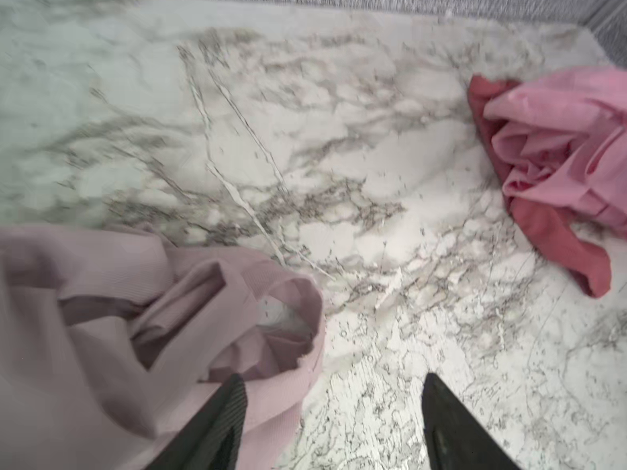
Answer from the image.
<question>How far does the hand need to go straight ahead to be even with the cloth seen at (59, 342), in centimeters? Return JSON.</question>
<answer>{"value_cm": 3.5}</answer>
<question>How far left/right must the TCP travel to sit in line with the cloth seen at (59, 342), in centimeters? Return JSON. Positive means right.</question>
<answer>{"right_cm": -13.0}</answer>
